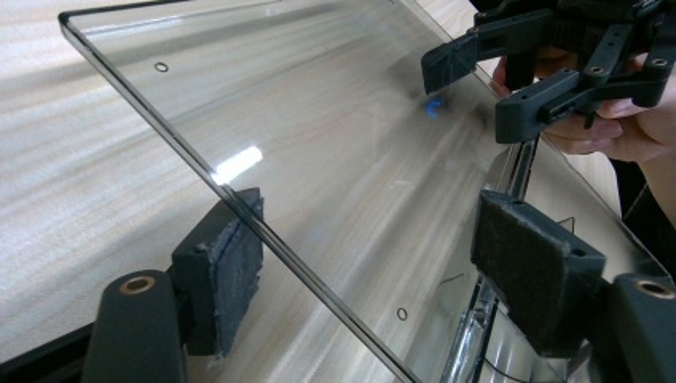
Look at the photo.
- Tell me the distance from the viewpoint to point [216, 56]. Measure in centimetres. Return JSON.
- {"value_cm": 15.2}
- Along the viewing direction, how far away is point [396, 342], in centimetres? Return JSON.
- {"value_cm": 13.4}
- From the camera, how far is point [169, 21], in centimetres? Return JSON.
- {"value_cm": 14.7}
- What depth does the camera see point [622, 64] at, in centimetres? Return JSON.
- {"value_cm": 18.0}
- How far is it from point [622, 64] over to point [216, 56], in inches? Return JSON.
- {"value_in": 8.1}
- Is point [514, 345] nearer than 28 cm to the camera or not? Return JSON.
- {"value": true}
